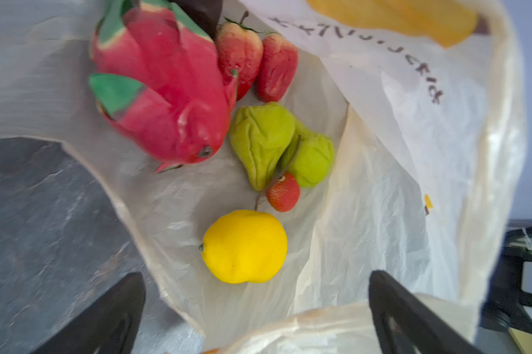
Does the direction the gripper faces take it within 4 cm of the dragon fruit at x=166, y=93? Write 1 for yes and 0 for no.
0
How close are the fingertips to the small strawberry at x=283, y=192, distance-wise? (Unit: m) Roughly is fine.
0.16
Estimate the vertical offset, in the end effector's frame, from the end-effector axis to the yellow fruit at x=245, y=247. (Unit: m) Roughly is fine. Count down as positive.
0.07
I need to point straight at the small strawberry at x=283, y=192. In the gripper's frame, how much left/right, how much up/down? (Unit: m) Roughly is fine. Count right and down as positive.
(0.04, 0.06)
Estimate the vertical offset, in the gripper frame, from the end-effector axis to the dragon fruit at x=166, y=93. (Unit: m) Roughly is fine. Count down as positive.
-0.06
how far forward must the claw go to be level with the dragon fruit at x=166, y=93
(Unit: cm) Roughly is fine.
8
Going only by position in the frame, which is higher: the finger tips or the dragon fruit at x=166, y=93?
the dragon fruit at x=166, y=93
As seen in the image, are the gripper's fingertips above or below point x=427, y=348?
above
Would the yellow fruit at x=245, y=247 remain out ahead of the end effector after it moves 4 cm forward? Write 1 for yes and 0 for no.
1
